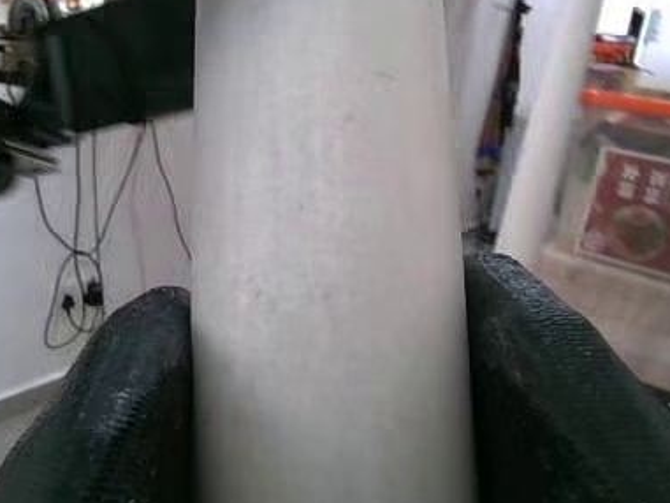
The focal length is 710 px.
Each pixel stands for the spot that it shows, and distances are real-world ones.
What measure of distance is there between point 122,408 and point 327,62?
0.045 m

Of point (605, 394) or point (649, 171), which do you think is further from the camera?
point (649, 171)

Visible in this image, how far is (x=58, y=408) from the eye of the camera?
6.9cm

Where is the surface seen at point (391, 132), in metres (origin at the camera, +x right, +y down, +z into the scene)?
(0.007, -0.014, 0.083)

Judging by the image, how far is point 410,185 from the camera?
0.083 m

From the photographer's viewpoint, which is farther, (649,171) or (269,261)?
(649,171)

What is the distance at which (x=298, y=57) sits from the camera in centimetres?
8.3

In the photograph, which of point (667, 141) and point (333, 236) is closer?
point (333, 236)

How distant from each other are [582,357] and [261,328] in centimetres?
3.2

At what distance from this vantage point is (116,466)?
6.3 centimetres

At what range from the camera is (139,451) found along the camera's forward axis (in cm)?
6.6

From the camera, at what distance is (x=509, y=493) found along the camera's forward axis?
0.247ft

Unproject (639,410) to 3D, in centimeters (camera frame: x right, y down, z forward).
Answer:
(2.6, 1.4, 6.6)

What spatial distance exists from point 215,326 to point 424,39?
0.044 m

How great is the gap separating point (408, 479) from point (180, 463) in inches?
0.94

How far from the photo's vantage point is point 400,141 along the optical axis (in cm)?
8.4

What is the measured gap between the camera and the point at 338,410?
0.243 ft

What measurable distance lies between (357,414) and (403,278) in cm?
1.5

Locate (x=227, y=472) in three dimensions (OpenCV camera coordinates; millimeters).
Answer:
(-11, 23, 76)

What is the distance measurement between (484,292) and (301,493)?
0.032 metres

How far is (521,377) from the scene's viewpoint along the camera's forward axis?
74 mm
